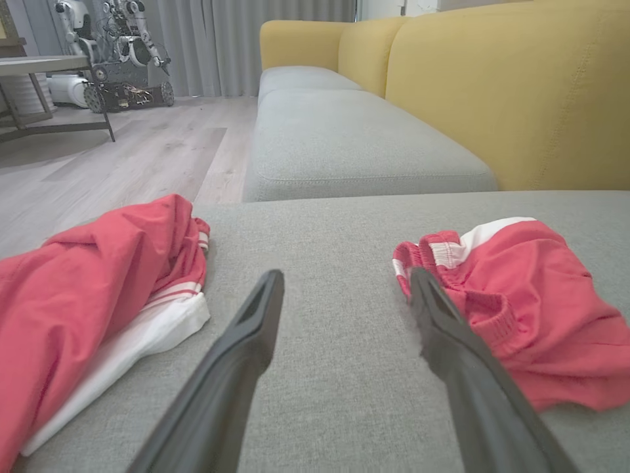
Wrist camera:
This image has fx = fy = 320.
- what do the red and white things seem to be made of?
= fabric
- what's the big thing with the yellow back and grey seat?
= a sofa
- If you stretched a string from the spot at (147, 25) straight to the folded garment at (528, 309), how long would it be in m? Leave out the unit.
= 3.959
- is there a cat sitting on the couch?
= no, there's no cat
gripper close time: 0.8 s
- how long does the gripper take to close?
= the gripper takes 0.8 s to close.
